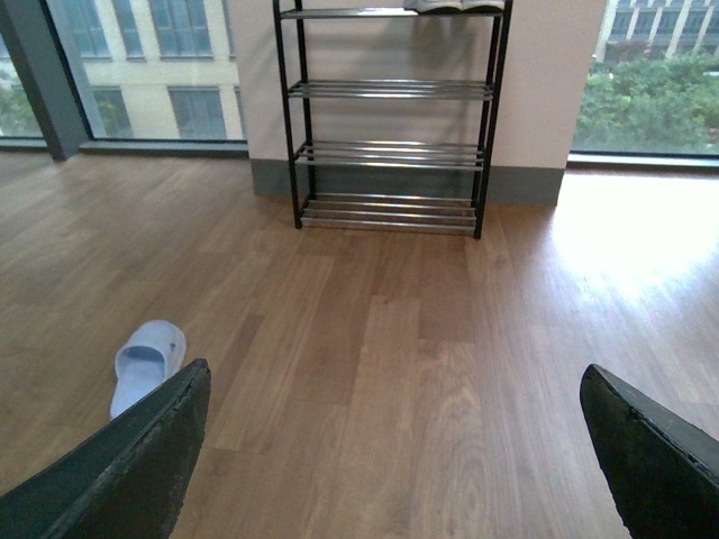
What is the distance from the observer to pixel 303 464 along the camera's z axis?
650 millimetres

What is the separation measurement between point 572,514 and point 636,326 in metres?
0.466

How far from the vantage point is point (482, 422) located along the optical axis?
70.1 centimetres

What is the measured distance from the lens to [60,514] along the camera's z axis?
0.058m

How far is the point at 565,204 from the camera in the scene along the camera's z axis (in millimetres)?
1405

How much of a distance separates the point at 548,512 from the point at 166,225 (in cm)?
119.0

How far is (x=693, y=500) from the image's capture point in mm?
70

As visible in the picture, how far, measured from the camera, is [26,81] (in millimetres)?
1654

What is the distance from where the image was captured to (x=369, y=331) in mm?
894

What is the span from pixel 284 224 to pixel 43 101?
1.172 meters

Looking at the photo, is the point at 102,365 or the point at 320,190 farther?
the point at 320,190

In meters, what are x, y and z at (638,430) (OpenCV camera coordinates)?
(0.051, 0.028, 0.080)

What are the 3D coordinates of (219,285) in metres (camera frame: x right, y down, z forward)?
(-0.325, 0.025, 1.037)

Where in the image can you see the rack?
[388,112]

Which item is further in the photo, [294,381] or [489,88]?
[489,88]

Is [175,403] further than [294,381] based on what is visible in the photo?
No

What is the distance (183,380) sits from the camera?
0.088 m

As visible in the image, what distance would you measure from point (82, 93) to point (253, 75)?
37.77 inches
